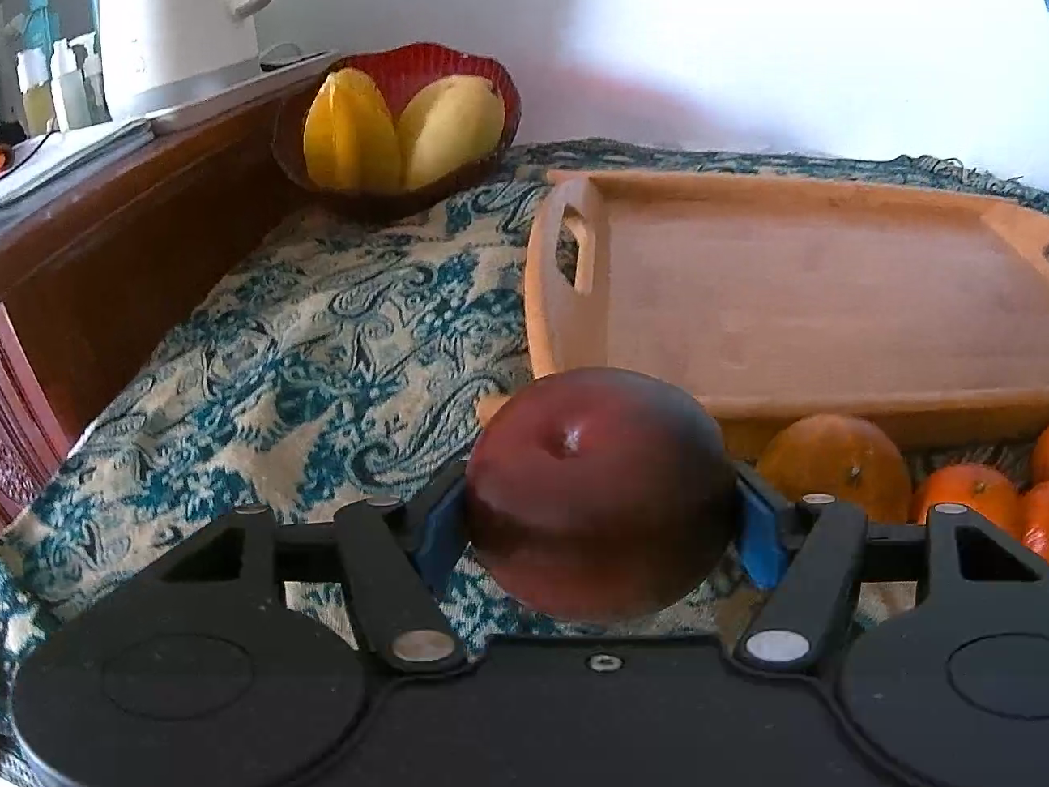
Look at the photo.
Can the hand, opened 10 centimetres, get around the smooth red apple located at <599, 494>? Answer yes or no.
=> Yes.
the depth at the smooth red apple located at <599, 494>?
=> 0.112 metres.
